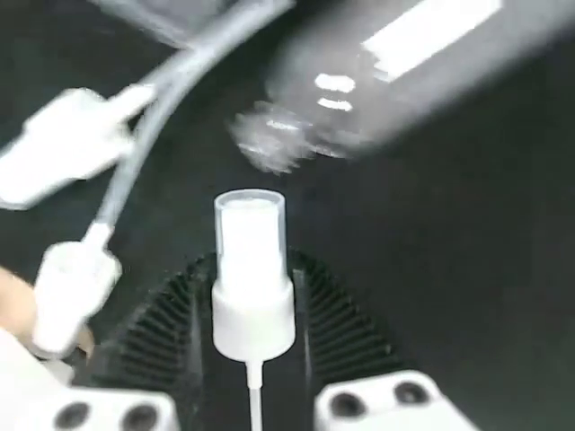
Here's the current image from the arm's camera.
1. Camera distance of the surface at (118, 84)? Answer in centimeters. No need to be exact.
13 centimeters.
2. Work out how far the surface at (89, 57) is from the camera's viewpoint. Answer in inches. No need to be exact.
5 inches.
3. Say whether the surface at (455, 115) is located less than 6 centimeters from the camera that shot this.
No.
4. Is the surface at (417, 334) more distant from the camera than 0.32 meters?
No.
